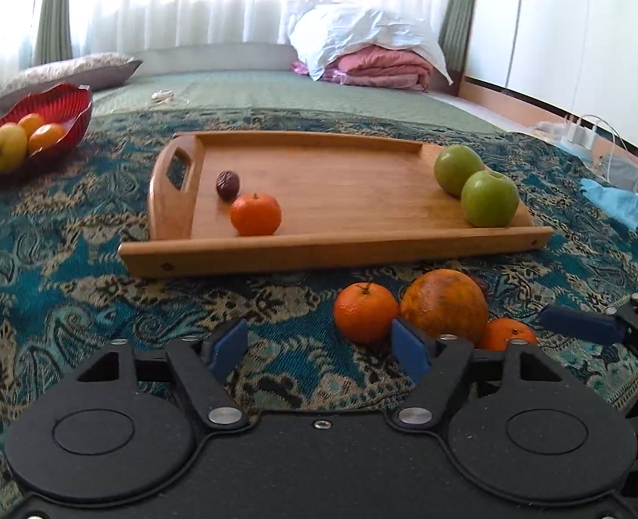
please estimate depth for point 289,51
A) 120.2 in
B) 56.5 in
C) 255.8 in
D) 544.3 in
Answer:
B
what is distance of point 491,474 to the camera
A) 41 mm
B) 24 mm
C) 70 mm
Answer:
A
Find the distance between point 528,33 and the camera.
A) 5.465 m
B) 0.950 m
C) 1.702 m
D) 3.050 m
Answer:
B
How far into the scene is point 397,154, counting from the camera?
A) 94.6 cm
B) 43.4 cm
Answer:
B
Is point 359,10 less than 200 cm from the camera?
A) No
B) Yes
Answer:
B
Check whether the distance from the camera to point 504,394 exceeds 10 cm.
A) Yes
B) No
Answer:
B
